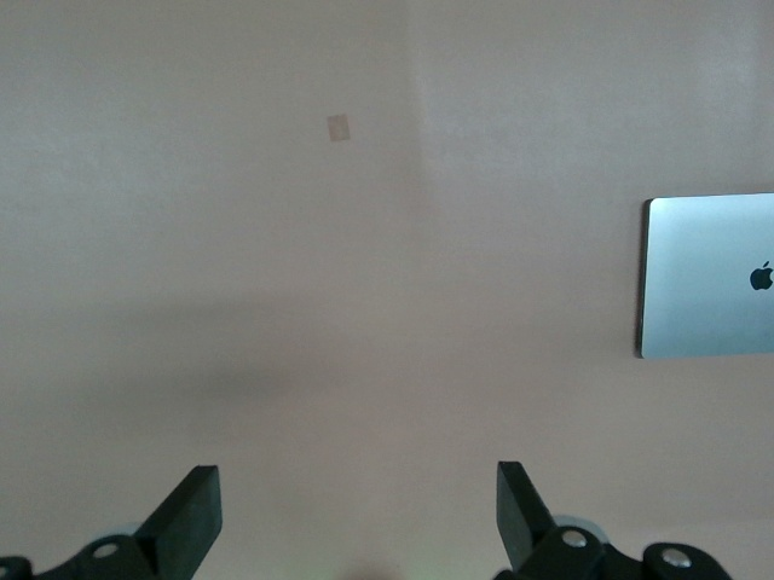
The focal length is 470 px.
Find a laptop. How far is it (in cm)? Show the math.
Location: (708, 250)
Endpoints: (706, 196), (706, 354)
Apparent size = 354 - 196 = 158 px
True size: about 20.8 cm
Distance from the camera = focal length * true size / apparent size = 470 * 20.8 / 158 = 61.9 cm
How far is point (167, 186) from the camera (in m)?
0.558
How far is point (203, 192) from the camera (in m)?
0.561
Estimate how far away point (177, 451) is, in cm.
62.2
